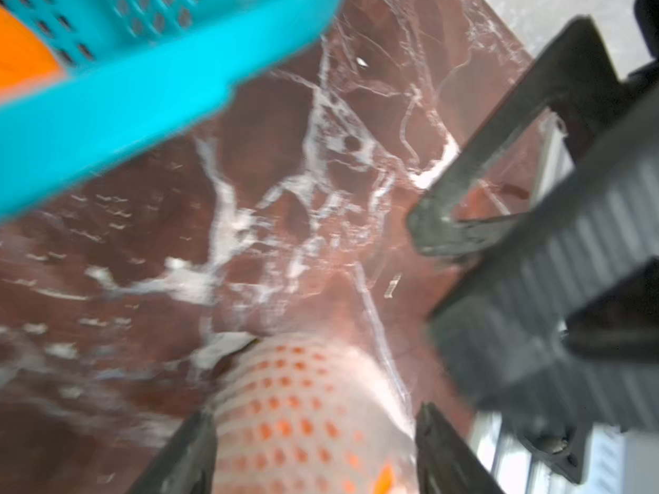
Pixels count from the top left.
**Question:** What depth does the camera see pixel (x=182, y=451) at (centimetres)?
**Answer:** 7.9 centimetres

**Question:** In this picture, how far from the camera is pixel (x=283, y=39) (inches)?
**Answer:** 3.4 inches

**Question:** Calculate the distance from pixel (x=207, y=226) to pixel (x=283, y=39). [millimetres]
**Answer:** 105 millimetres

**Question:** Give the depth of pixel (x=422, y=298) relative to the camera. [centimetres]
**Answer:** 22.8 centimetres

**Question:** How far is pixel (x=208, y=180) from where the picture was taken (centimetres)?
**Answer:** 17.7 centimetres

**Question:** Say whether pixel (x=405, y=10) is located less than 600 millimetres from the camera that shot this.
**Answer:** Yes

